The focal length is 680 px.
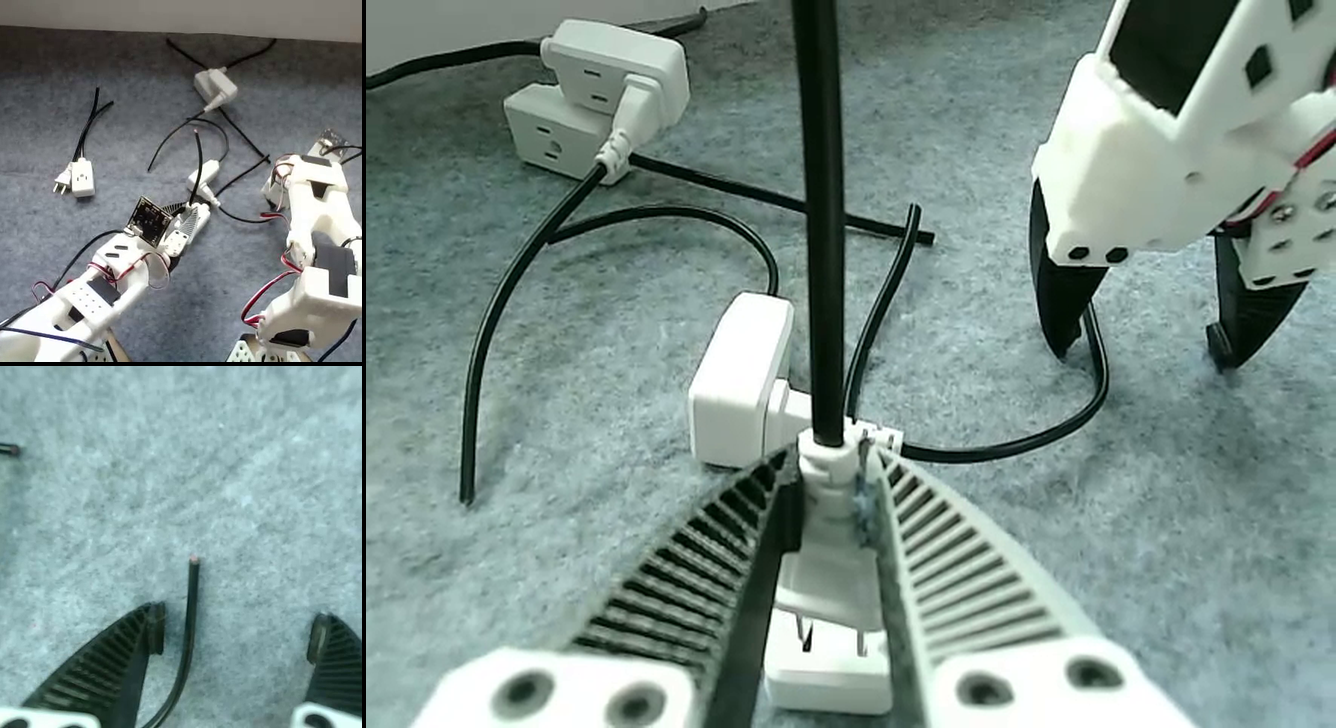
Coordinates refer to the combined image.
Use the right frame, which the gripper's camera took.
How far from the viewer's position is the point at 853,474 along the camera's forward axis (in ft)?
0.395

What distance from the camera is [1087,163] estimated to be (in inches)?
6.58

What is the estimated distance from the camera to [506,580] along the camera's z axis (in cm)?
17.2

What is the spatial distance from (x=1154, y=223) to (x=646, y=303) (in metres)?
0.167

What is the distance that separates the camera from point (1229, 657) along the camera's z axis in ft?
0.555

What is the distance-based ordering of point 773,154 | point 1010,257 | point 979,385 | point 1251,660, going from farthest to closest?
point 773,154 → point 1010,257 → point 979,385 → point 1251,660

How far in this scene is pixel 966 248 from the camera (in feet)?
0.900

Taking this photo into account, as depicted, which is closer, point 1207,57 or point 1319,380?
point 1207,57

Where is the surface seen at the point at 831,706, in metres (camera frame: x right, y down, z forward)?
(-0.005, 0.076, 0.153)

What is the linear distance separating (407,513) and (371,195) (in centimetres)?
16.8

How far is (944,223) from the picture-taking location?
0.938 ft

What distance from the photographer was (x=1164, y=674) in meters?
0.165

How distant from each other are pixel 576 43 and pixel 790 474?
22.2 centimetres

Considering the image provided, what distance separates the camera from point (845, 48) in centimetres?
40.1

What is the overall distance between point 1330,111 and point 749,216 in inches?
7.89

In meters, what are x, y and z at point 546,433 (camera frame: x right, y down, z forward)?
(-0.091, 0.021, 0.204)

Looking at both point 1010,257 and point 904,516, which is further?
point 1010,257
